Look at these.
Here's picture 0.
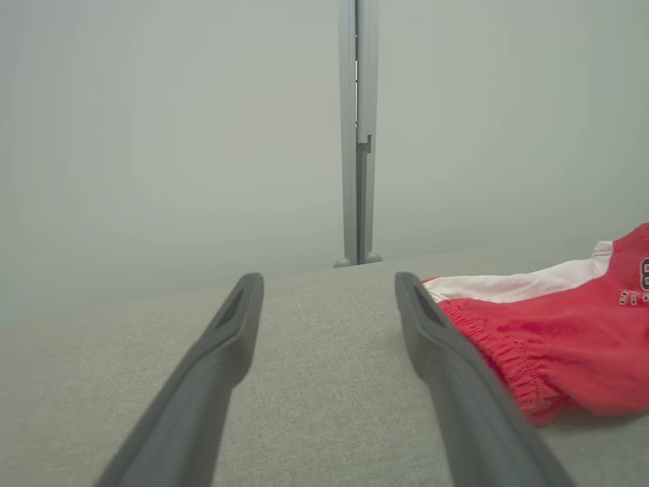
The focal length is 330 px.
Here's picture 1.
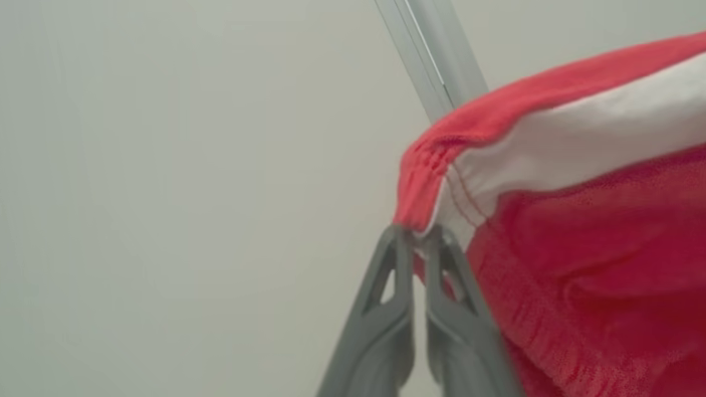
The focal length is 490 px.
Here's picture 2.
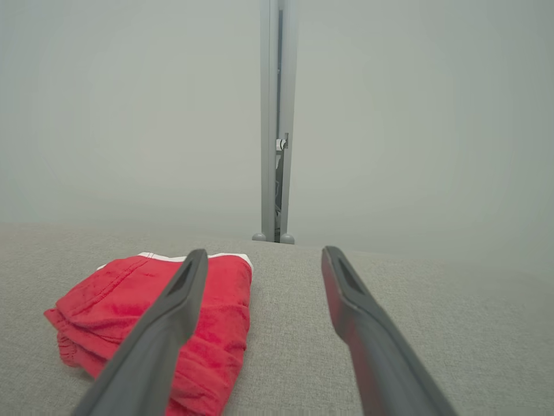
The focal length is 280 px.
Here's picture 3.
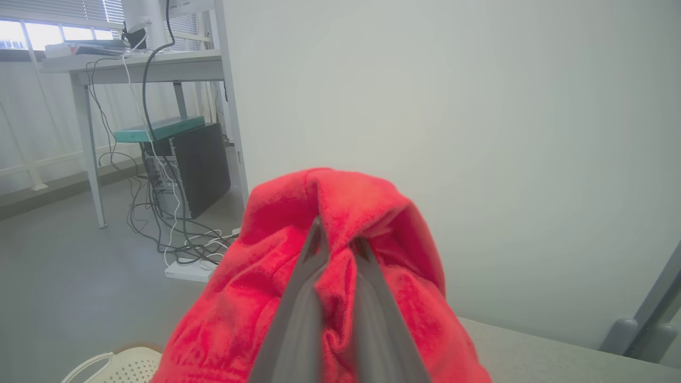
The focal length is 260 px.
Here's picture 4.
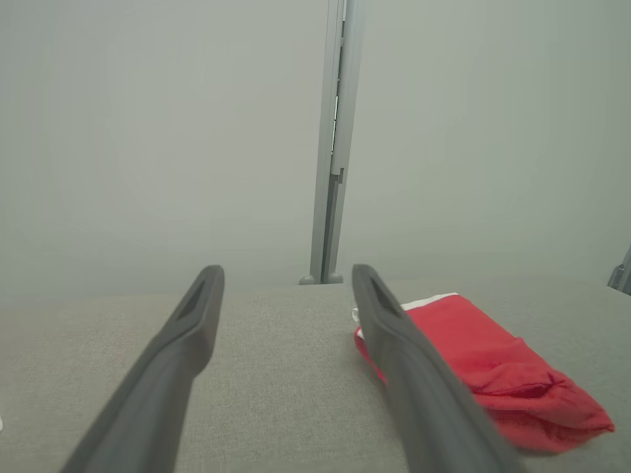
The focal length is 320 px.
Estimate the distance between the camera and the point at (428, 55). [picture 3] 18.7 in
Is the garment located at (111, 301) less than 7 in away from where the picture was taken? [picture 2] no
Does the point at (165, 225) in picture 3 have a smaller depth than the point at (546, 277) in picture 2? no
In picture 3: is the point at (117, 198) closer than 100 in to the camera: yes
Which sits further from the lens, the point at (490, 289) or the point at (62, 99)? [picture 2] the point at (62, 99)
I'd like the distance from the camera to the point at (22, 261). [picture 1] 15.7 in
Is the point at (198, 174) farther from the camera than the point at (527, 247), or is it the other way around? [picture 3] the point at (198, 174)
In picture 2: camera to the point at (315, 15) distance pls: 23.4 in
